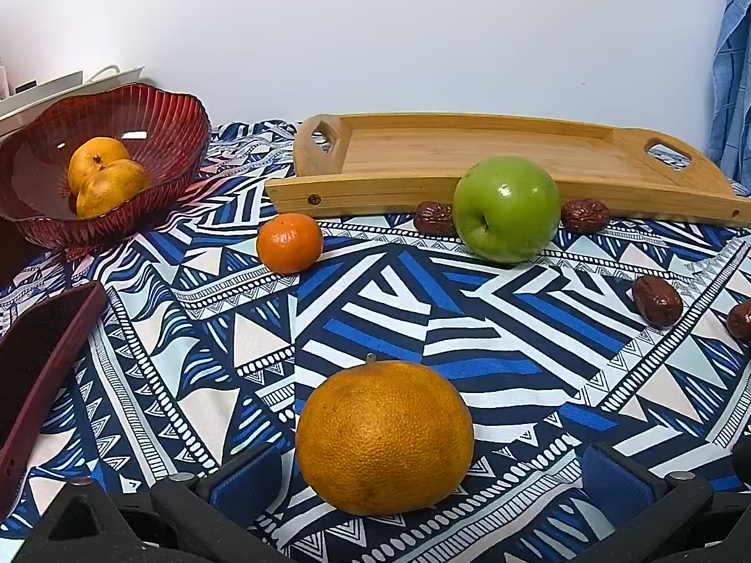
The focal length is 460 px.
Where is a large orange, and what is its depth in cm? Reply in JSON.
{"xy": [386, 432], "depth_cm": 10.8}
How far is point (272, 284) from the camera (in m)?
0.23
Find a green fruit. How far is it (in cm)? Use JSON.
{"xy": [506, 204], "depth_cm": 21.3}
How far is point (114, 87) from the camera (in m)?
0.45
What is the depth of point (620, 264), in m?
0.25
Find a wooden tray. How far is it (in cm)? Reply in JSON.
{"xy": [583, 162], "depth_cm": 38.6}
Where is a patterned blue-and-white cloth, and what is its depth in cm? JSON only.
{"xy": [201, 363], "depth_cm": 18.1}
